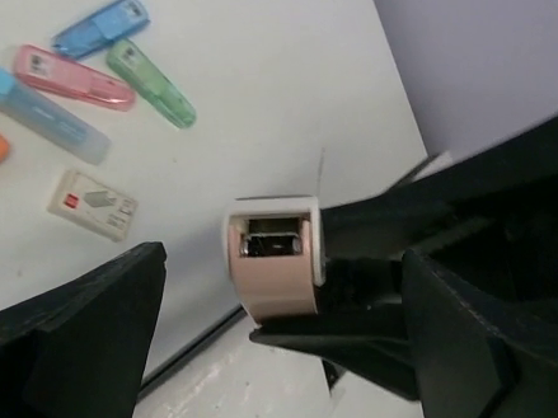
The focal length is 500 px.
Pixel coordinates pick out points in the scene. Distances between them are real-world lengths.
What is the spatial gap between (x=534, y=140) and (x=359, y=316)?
0.078 meters

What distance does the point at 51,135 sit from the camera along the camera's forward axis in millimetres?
342

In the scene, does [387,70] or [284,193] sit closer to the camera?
[284,193]

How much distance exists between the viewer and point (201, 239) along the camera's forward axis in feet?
1.388

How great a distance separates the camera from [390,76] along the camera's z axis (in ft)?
2.196

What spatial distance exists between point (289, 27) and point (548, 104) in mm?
345

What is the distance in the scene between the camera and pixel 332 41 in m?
0.591

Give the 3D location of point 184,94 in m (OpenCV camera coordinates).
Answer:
(-0.081, -0.099, 0.432)

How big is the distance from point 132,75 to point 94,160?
75 mm

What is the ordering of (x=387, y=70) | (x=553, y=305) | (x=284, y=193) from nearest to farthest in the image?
(x=553, y=305)
(x=284, y=193)
(x=387, y=70)

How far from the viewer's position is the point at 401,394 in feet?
0.609

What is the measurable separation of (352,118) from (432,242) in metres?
0.429

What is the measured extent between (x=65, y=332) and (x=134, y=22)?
353 millimetres

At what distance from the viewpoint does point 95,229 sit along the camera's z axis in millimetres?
354

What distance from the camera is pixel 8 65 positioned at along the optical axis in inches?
13.25

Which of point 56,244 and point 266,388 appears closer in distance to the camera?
point 56,244

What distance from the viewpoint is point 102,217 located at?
35.1 cm

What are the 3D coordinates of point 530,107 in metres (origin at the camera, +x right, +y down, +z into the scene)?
(0.326, -0.132, 0.627)

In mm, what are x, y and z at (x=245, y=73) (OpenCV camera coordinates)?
(-32, -132, 486)

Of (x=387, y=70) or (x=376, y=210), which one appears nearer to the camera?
(x=376, y=210)

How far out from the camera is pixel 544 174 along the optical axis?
14.7 cm

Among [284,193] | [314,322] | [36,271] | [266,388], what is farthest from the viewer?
[284,193]

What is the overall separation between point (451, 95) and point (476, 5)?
0.122 metres
